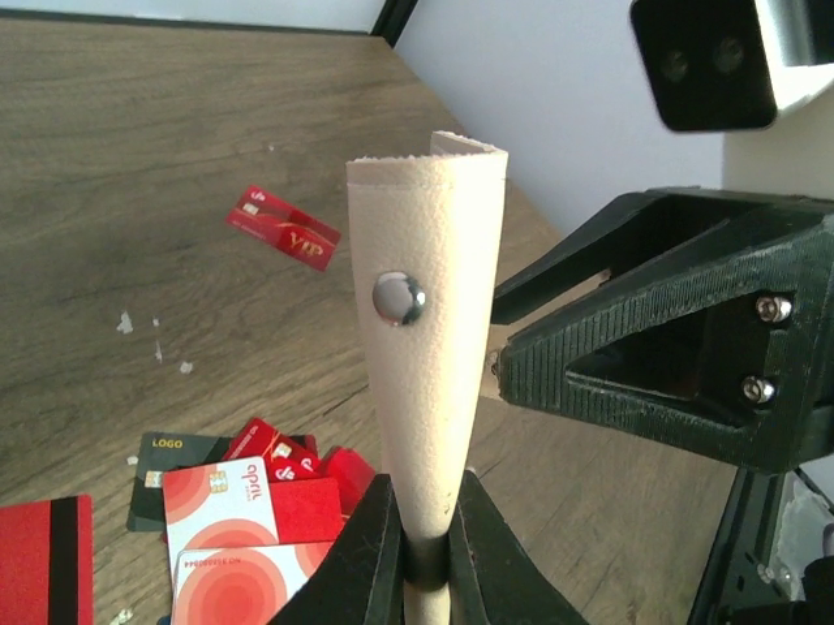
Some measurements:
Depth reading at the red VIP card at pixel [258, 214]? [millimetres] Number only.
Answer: 415
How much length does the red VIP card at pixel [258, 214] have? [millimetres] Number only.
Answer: 85
